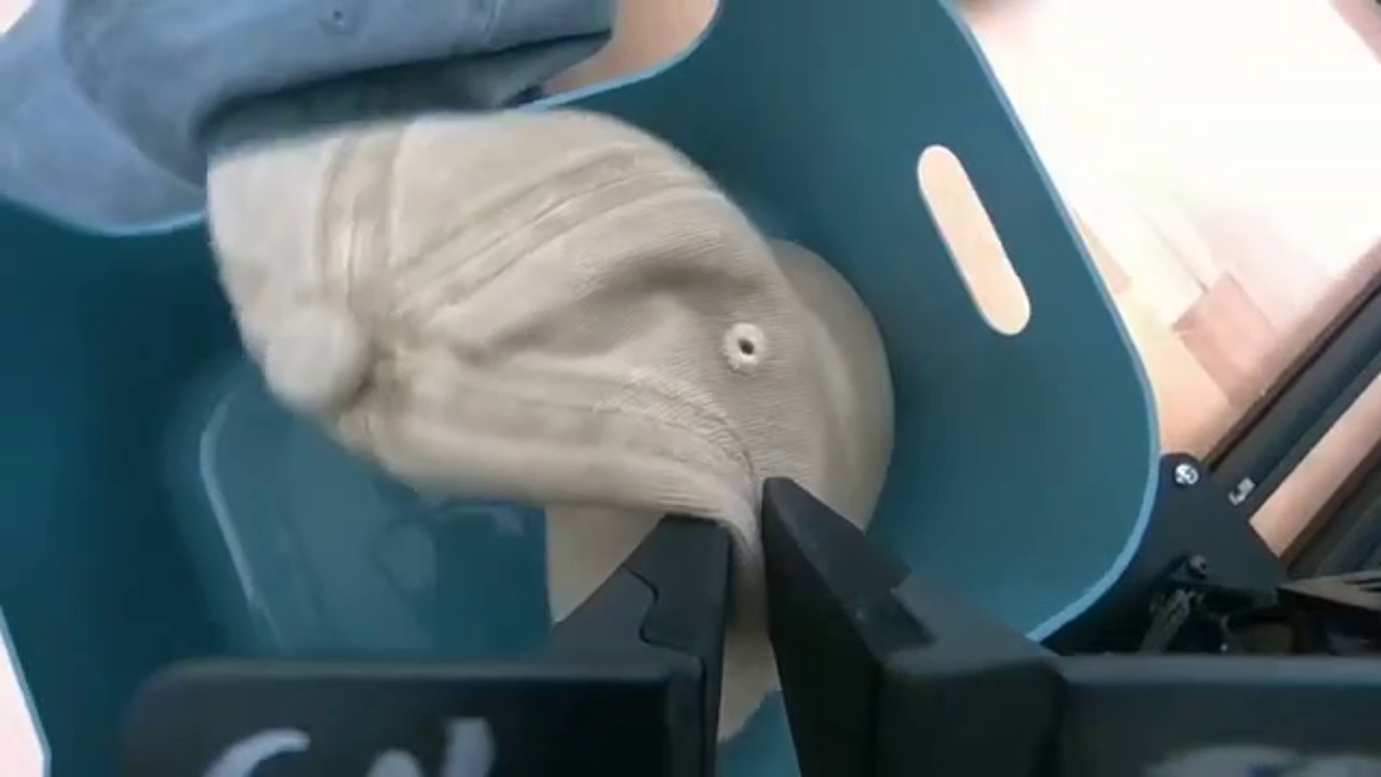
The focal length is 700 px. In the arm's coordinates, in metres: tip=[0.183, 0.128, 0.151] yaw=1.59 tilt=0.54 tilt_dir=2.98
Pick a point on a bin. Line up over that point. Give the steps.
Bin: at (208, 538)
Spot straight below the gripper: (667, 504)
Offset right in the image ≈ -0.157 m
Offset up in the image ≈ -0.012 m
Image right, in the arm's axes = (cos(yaw), sin(yaw)) = (cos(1.59), sin(1.59)) = (-0.019, 1.000)
Image up, in the arm's axes = (-sin(yaw), cos(yaw)) = (-1.000, -0.019)
Move = offset right · image right + offset up · image up = -0.157 · (-0.019, 1.000) + (-0.012) · (-1.000, -0.019) = (0.015, -0.157) m
Target = tip + move = (0.183, 0.128) + (0.015, -0.157) = (0.198, -0.029) m
Distance to move = √(0.015² + (-0.157)²) = 0.158 m
Already lined up (within 0.02 m)? 0.158 ≥ 0.02, so no
